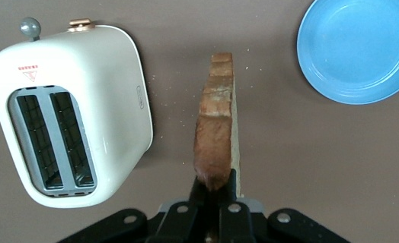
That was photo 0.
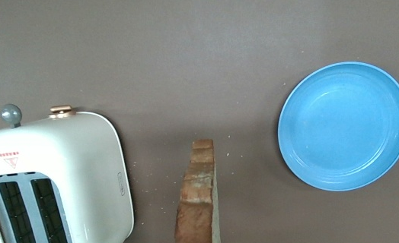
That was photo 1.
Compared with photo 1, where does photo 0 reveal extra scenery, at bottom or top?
bottom
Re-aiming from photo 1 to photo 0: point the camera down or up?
down
